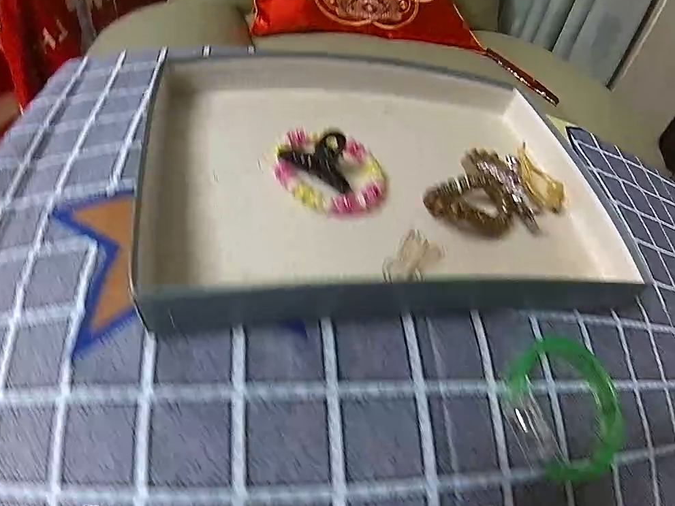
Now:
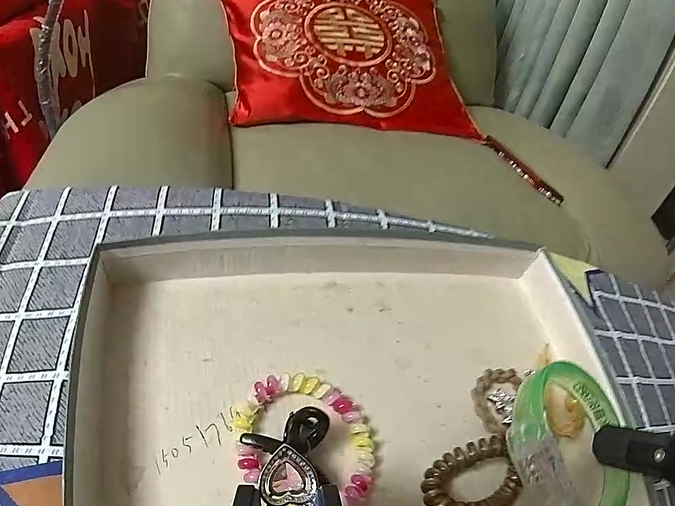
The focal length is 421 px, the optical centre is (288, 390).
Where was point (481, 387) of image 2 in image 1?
[469, 160]
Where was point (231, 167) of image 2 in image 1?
hidden
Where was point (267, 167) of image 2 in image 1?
hidden
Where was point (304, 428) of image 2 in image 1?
[328, 146]
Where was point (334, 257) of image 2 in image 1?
[346, 78]
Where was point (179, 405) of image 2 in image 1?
[228, 150]
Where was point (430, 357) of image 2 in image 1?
[426, 141]
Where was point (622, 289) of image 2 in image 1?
[602, 145]
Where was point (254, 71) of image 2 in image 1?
out of view
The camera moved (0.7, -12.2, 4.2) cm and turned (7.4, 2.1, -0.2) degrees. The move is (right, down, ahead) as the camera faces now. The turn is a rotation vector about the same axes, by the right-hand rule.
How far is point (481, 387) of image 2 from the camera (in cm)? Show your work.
Same point in image 1: (469, 160)
Lens distortion: too large to triangulate
Depth ~ 21.7 cm
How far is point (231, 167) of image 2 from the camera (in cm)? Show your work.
Same point in image 1: hidden, so can't triangulate
Depth ~ 48.0 cm
